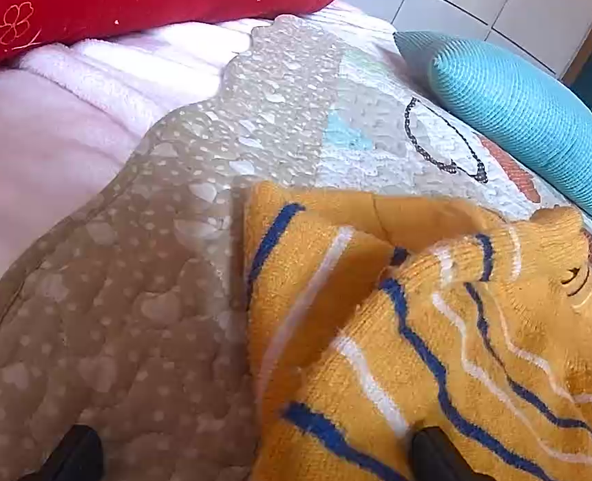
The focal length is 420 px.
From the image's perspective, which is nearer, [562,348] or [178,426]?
[178,426]

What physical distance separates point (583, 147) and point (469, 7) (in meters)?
1.58

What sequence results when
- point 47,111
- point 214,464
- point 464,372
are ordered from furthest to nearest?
1. point 47,111
2. point 464,372
3. point 214,464

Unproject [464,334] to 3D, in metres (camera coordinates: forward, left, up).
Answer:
(0.138, -0.059, -0.031)

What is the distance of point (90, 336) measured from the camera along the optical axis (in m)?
0.12

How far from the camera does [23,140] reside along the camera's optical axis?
18.8cm

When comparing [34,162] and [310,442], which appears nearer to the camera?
[310,442]

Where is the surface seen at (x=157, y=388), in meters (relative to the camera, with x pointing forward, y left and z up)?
(0.116, 0.041, -0.044)

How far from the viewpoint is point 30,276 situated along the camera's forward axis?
12.1 cm

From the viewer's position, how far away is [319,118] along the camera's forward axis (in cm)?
33.1

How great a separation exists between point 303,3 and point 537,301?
2.016 feet

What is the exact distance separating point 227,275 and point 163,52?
30.4 cm

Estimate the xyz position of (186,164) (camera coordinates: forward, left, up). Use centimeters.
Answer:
(19.6, 5.1, 3.7)

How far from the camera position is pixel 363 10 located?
1.77m

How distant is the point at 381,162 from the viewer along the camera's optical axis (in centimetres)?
32.2

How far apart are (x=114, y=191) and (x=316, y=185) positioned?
0.12 meters

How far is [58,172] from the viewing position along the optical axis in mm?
179

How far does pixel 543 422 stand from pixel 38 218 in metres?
0.23

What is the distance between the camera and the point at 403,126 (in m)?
0.40

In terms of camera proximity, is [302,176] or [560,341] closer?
[560,341]

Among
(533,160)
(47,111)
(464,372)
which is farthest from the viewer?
(533,160)

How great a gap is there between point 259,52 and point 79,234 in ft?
1.01

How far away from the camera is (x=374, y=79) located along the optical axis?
0.45m
